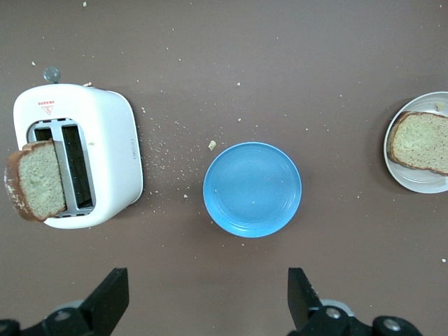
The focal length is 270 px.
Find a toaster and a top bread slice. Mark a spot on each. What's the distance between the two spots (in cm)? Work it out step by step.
Toaster: at (89, 122), depth ≈ 39.2 cm
Top bread slice: at (33, 183), depth ≈ 35.8 cm
Difference across the image ≈ 10.5 cm
Depth difference = 39.2 − 35.8 = 3.4 cm
Distance = √(difference across the image² + depth difference²) = √(10.5² + 3.4²) = 11.0 cm
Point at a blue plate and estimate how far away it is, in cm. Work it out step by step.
Position in the image: (253, 185)
Opposite edges: (218, 224), (286, 155)
Size in the image = √((286 − 218)² + (224 − 155)²) = 97 px
Actual size ≈ 19.7 cm
Distance from the camera = focal length × actual size / size in the image = 270 × 19.7 / 97 = 54.8 cm
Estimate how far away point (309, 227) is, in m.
0.581
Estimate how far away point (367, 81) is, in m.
0.528
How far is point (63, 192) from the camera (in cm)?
41.4
